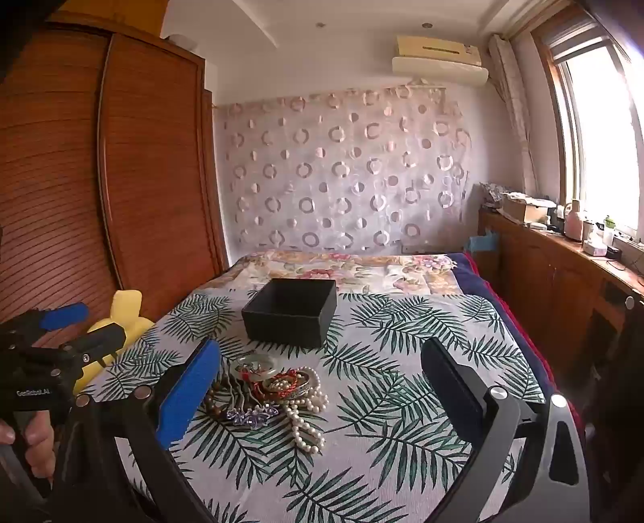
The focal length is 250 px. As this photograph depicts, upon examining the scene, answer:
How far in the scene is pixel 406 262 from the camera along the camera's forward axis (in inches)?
56.00

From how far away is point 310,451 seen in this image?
203 millimetres

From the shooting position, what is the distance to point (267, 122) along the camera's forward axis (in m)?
1.96

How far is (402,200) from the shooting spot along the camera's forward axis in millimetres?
2034

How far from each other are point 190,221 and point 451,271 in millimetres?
1472

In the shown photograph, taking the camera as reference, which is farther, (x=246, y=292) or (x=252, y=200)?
(x=252, y=200)

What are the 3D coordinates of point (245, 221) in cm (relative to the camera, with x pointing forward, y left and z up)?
(235.8, 75.0, 49.6)

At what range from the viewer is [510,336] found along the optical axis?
0.31m

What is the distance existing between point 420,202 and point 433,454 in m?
2.12

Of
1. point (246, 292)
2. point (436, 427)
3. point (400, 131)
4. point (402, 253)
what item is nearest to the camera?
point (436, 427)

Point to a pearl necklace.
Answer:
(304, 426)

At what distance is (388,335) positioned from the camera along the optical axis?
14.75 inches

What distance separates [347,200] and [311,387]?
201.5 centimetres

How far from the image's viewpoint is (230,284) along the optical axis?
1184mm

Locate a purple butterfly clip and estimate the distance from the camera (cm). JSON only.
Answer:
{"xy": [252, 416], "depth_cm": 23.5}

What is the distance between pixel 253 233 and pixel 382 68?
2046mm

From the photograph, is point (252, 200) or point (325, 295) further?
point (252, 200)

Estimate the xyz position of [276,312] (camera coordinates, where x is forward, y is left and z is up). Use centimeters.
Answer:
(45.2, 8.2, -7.6)

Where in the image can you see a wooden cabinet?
(564, 274)

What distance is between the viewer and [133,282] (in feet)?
2.70
